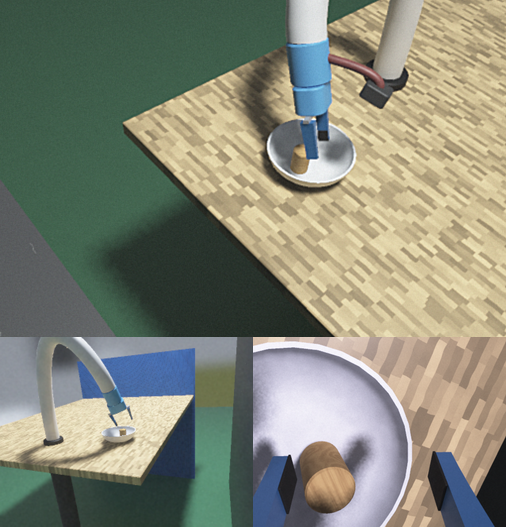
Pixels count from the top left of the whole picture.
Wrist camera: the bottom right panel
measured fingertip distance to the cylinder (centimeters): 3.4
